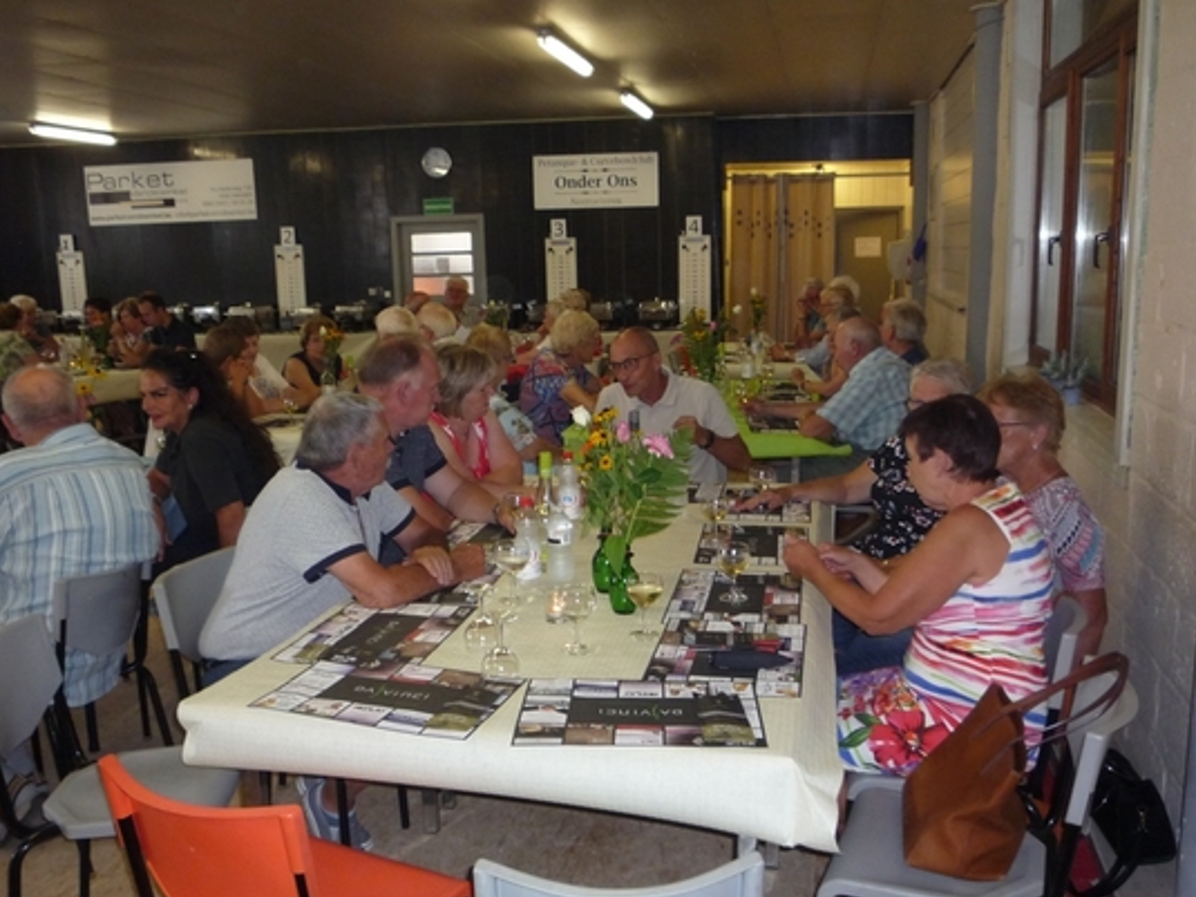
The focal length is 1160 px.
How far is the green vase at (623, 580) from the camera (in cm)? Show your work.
Edge pixels: (625, 548), (622, 614)
True span ≈ 15.0 cm
Apparent span = √((625 - 622)² + (614 - 548)²) = 66 px
Distance = focal length × true span / apparent span = 1160 × 15.0 / 66 = 263.6 cm
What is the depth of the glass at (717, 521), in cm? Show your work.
Edge pixels: (719, 493), (719, 548)
True span ≈ 15.0 cm
Apparent span = 548 - 493 = 55 px
Distance = focal length × true span / apparent span = 1160 × 15.0 / 55 = 316.4 cm
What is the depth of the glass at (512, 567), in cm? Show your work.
Edge pixels: (509, 539), (517, 604)
True span ≈ 15.3 cm
Apparent span = √((517 - 509)² + (604 - 539)²) = 65 px
Distance = focal length × true span / apparent span = 1160 × 15.3 / 65 = 273.0 cm
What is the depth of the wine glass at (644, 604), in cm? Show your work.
Edge pixels: (645, 573), (645, 640)
True span ≈ 14.1 cm
Apparent span = 640 - 573 = 67 px
Distance = focal length × true span / apparent span = 1160 × 14.1 / 67 = 244.1 cm
